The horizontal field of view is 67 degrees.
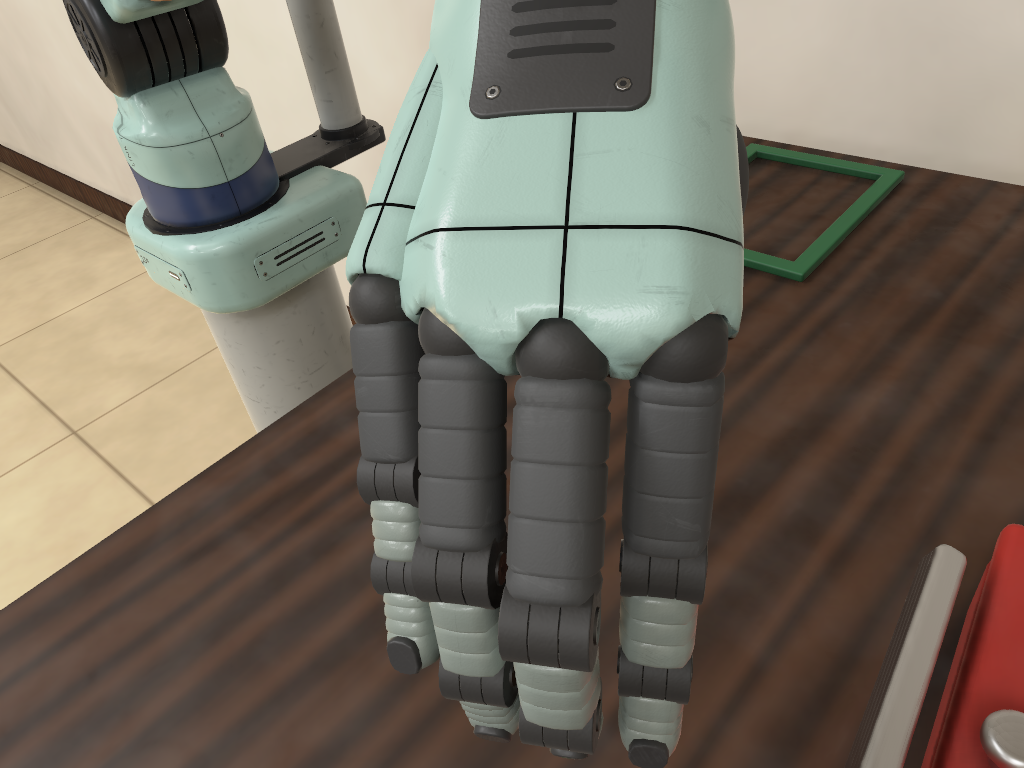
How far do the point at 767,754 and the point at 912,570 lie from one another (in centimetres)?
12.6

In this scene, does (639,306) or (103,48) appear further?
(103,48)

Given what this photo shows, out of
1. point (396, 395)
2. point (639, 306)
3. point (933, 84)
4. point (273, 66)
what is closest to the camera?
point (639, 306)

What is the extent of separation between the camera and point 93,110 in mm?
2418

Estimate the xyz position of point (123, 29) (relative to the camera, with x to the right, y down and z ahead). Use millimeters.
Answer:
(-352, -321, 699)

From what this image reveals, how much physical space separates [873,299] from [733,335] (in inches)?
18.90

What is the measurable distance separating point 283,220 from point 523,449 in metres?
0.760

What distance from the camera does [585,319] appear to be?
13.0cm

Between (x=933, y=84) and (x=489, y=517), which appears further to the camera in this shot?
(x=933, y=84)

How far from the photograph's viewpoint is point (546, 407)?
0.133 meters

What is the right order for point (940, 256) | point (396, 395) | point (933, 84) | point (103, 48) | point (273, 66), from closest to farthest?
point (396, 395), point (940, 256), point (103, 48), point (933, 84), point (273, 66)

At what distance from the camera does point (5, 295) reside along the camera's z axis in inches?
97.62

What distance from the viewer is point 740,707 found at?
1.122ft

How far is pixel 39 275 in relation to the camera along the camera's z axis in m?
2.560

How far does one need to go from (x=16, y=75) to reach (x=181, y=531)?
2984 millimetres

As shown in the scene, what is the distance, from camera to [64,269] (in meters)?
2.571

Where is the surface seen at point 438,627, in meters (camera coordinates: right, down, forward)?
(-0.014, 0.048, 0.151)

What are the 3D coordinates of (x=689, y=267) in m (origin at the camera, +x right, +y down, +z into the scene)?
(0.030, -0.019, 0.129)

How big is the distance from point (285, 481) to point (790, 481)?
307mm

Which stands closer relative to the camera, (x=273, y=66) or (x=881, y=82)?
(x=881, y=82)

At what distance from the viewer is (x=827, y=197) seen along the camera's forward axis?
0.684 metres

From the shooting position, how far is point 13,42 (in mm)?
2564

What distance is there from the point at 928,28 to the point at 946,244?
31.1 centimetres
